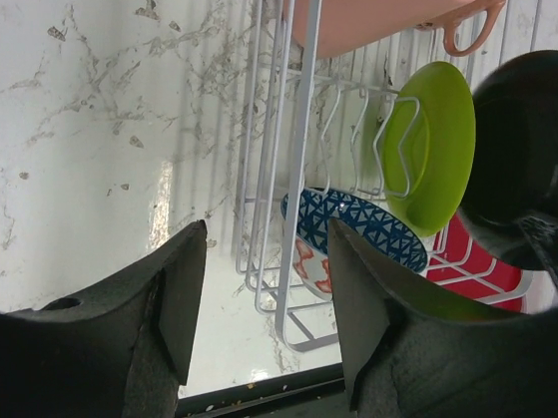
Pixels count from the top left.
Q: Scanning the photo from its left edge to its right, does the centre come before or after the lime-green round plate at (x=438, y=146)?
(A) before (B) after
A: (A) before
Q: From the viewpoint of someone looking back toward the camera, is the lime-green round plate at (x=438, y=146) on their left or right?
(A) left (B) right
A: (A) left
